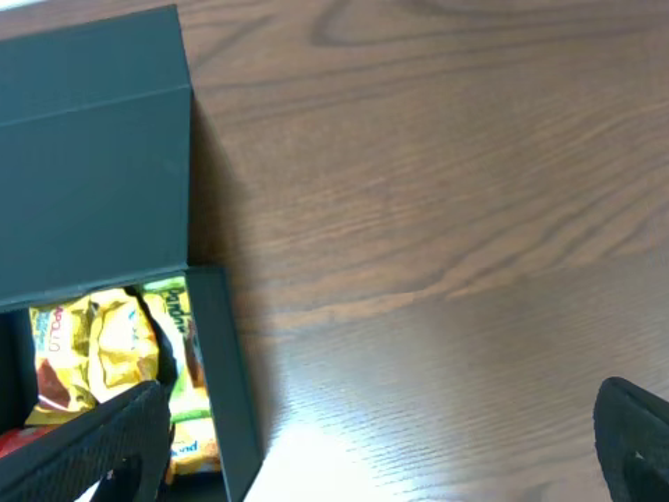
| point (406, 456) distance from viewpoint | 398 millimeters |
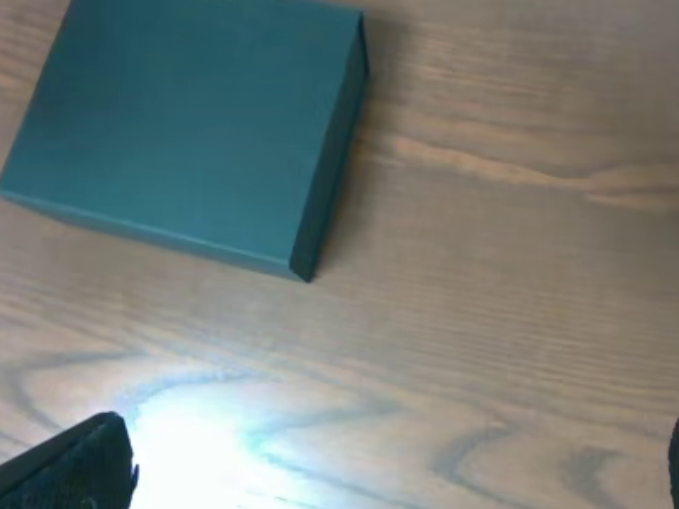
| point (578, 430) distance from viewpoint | 385 millimeters |
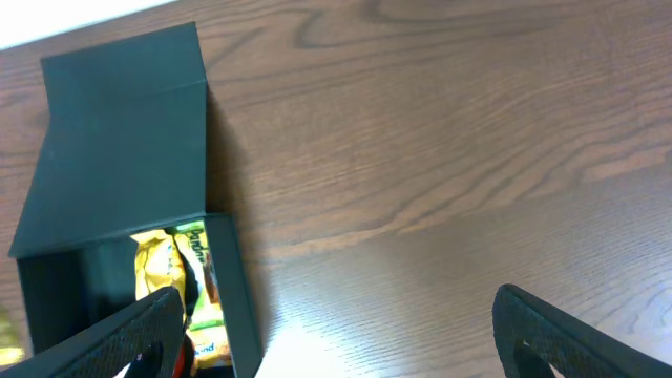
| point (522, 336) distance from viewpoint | 79 millimeters |
